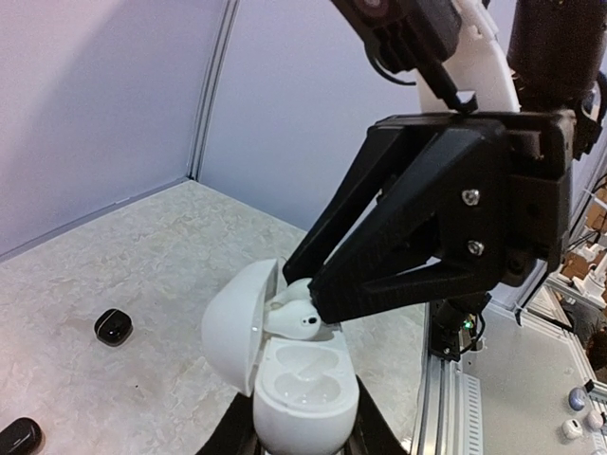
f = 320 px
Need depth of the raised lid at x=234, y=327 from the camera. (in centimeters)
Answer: approx. 7.2 centimeters
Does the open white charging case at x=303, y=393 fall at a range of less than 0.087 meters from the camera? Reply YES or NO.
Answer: YES
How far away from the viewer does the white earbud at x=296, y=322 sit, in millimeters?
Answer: approx. 90 millimeters
